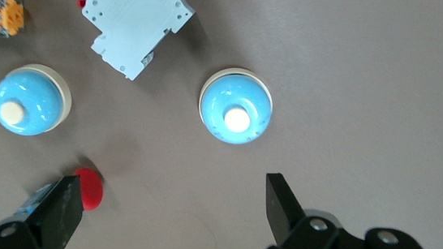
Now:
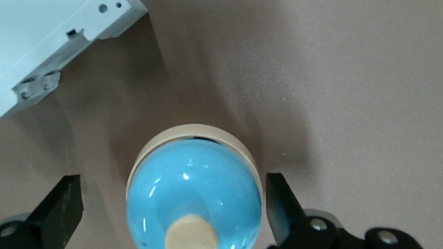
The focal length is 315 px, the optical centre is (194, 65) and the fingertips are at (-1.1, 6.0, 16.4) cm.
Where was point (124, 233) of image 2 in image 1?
[201, 130]
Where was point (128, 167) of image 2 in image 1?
[197, 96]
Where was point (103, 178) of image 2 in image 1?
[185, 105]
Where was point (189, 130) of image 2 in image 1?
[228, 71]
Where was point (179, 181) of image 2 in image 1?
[226, 95]
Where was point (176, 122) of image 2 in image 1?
[220, 69]
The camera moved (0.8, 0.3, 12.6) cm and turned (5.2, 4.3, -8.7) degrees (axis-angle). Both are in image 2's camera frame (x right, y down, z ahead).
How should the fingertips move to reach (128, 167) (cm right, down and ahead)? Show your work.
In image 1: (197, 96)
Lens distortion: small
Without the rotation = (197, 96) rotated by (-5.2, -4.3, 8.7) degrees = (166, 124)
Disparity in y = 124 - 167 = -43 px
Pixels from centre = 124 - 65 = 59 px
Depth = (focal length * move down - pixels from centre * move ahead) / disparity = (315 * 0.3 - 59 * 12.6) / (-43) = (94.5 - 743.4) / (-43) = -648.9 / (-43) = 15.1 cm
Right of the camera = (x - centre x) * depth / focal length = (128 - 194) * 15.1 / 315 = -3.2 cm
Down from the camera = (y - centre y) * depth / focal length = (167 - 65) * 15.1 / 315 = 4.9 cm
From the fingertips = (right, down, depth) - fingertips = (-3.2, 4.9, 15.1) - (-1.1, 6.0, 16.4) = (-2.1, -1.1, -1.3) cm
Would the fingertips close on that exact spot? maybe
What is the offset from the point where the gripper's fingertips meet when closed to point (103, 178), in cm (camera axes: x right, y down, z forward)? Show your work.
In image 1: (185, 105)
Lens distortion: small
Without the rotation = (185, 105) rotated by (-5.2, -4.3, 8.7) degrees = (153, 131)
Disparity in x = 153 - 103 = 50 px
Pixels from centre = 153 - 194 = -41 px
Depth = (focal length * move right - pixels from centre * move ahead) / disparity = (315 * 0.8 - (-41) * 12.6) / 50 = (252 - (-516.6)) / 50 = 768.6 / 50 = 15.4 cm
Right of the camera = (x - centre x) * depth / focal length = (103 - 194) * 15.4 / 315 = -4.4 cm
Down from the camera = (y - centre y) * depth / focal length = (178 - 65) * 15.4 / 315 = 5.5 cm
From the fingertips = (right, down, depth) - fingertips = (-4.4, 5.5, 15.4) - (-1.1, 6.0, 16.4) = (-3.3, -0.5, -1.0) cm
Would the fingertips close on that exact spot? maybe
